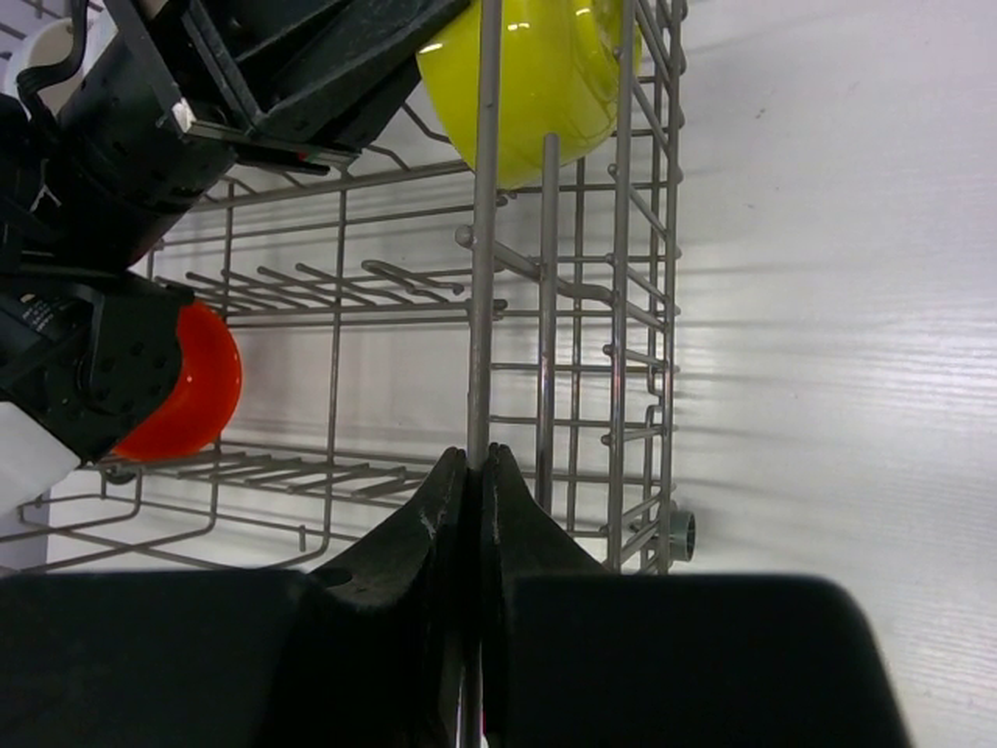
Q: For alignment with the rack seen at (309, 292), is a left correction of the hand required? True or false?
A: true
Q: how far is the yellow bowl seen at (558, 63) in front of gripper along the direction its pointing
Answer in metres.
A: 0.11
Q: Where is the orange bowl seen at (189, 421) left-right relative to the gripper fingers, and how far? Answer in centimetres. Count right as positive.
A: -19
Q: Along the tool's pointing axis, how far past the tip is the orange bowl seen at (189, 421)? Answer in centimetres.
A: 15
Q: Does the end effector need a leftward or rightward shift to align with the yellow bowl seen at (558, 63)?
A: right
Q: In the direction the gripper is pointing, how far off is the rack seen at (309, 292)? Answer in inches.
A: 10
